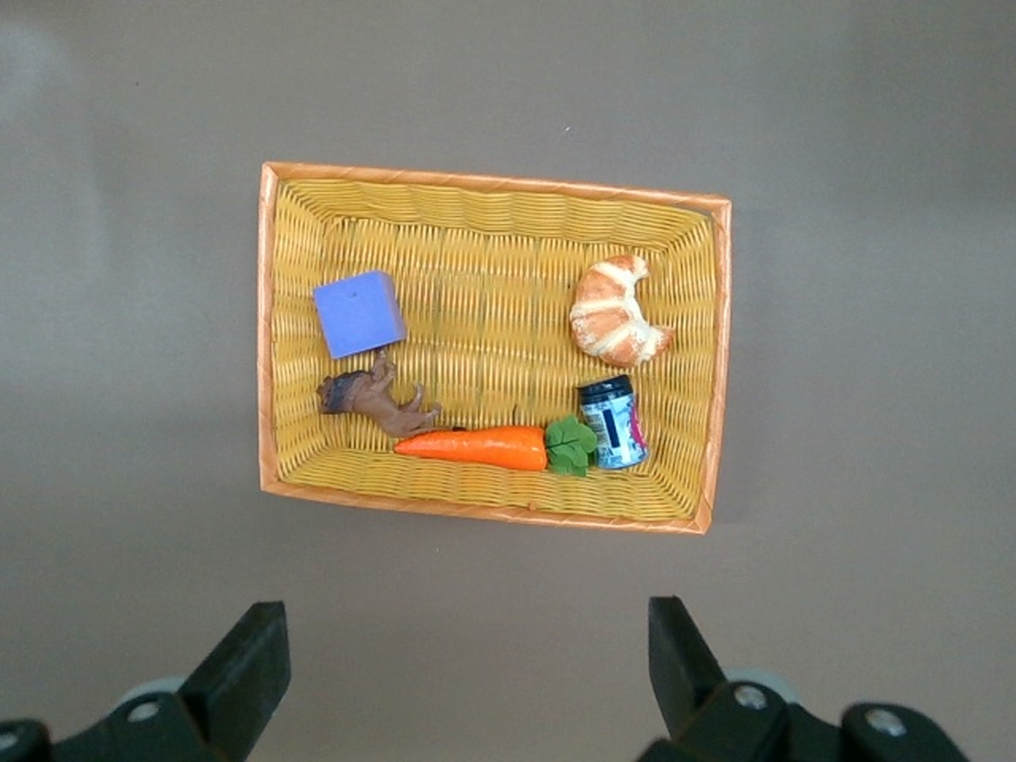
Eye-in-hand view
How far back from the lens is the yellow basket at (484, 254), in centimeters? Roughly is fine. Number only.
57
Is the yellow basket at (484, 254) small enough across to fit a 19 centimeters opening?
nope
